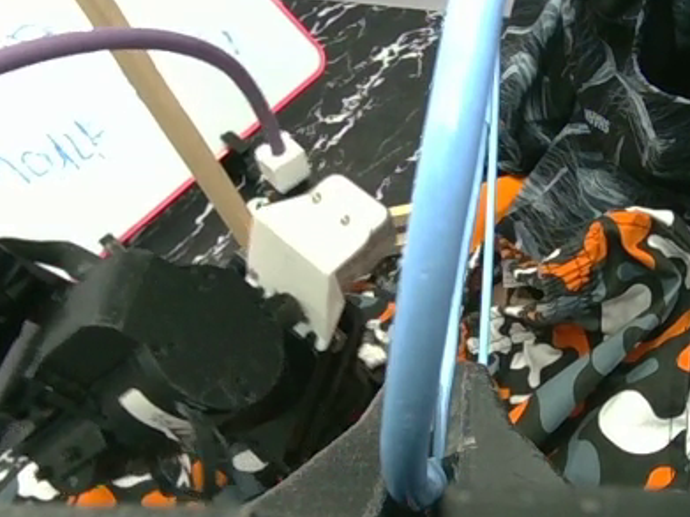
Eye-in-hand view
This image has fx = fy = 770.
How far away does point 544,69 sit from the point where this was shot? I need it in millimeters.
582 mm
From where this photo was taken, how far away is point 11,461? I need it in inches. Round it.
26 in
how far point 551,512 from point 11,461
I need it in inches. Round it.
28 in
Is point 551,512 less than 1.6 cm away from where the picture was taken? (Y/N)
N
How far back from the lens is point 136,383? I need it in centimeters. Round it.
28 cm
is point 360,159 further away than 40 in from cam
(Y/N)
N
